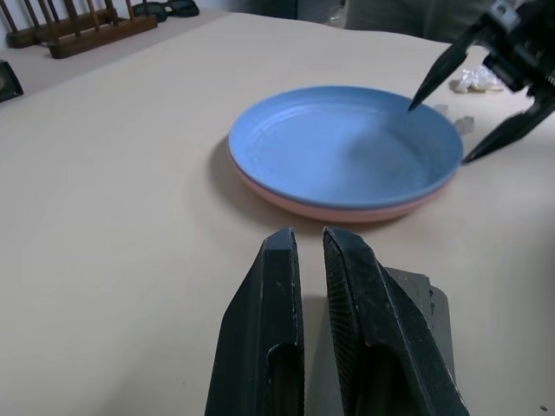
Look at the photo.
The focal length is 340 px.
Give a pixel on a pink plate, and its distance along the optical axis in cm. Not visible? Then just say 'unknown'.
Answer:
(317, 212), 23.5 centimetres
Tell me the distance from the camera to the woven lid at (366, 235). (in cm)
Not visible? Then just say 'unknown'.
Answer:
unknown
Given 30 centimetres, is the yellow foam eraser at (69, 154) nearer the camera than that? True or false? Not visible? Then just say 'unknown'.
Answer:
unknown
